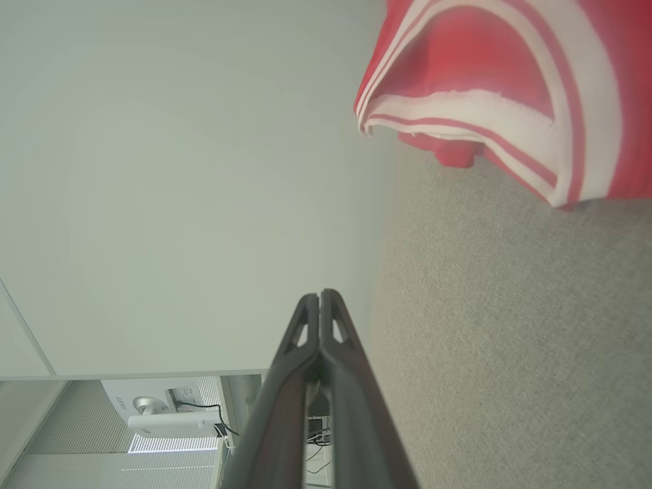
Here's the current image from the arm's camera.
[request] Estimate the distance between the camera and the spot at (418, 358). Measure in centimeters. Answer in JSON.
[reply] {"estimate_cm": 33.2}
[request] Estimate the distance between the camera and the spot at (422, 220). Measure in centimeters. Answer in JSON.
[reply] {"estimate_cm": 31.1}
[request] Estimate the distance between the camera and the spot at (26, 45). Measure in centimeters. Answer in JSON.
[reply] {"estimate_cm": 43.7}
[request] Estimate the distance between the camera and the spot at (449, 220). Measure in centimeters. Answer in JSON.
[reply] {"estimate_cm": 25.5}
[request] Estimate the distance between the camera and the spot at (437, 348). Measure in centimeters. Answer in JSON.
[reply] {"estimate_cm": 28.6}
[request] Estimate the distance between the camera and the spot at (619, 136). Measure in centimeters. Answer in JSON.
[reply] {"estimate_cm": 10.6}
